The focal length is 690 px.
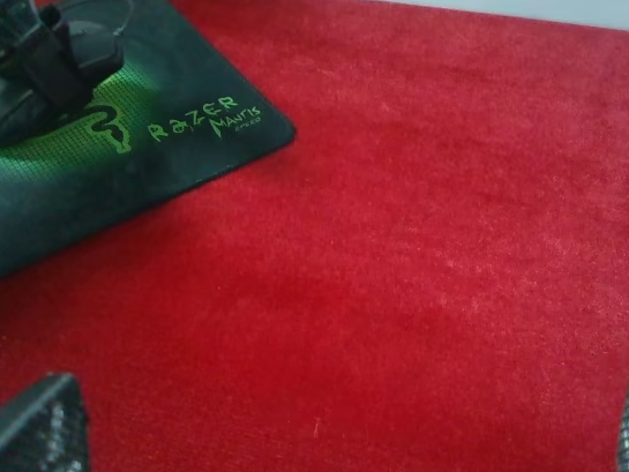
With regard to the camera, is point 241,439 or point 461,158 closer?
point 241,439

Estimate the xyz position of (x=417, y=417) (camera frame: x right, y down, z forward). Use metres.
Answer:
(0.056, 0.099, 0.379)

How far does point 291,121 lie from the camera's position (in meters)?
0.528

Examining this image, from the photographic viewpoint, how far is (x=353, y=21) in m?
0.626

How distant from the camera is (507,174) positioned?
20.01 inches

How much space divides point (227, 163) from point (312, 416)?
0.198 meters

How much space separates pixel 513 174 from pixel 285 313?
0.207 metres

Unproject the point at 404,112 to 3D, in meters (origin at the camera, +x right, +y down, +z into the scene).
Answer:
(0.071, -0.097, 0.548)

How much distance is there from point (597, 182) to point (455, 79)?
0.147 m

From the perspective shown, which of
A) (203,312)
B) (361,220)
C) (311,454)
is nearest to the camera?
(311,454)

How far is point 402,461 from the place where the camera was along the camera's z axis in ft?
1.190

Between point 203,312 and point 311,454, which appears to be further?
point 203,312

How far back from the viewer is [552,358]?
409 millimetres

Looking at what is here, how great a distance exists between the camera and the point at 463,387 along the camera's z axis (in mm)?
393

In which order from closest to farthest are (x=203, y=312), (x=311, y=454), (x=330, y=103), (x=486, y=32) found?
(x=311, y=454) → (x=203, y=312) → (x=330, y=103) → (x=486, y=32)

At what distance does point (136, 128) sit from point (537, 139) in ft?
0.987

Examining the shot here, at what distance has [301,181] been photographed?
49.1 cm

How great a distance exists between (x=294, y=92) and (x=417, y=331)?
0.769 ft

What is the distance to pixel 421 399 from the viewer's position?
386mm

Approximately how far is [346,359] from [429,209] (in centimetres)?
13.6

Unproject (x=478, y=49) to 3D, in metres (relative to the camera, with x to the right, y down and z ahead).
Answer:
(0.143, -0.163, 0.609)

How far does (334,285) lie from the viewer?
1.424 feet

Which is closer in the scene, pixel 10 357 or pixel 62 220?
pixel 10 357
